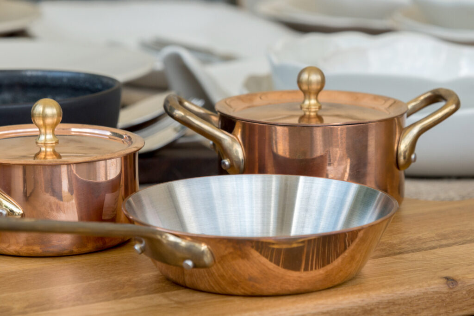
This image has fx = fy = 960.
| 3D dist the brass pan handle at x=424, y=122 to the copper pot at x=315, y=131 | 7.3 cm |
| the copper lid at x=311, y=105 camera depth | 54.5 cm |
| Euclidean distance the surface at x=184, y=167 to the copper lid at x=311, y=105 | 13.1 cm |
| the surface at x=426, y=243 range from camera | 51.4 cm |
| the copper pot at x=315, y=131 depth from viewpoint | 50.9 cm |
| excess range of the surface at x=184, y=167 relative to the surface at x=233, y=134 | 11.5 cm |
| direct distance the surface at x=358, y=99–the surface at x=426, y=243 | 10.6 cm |
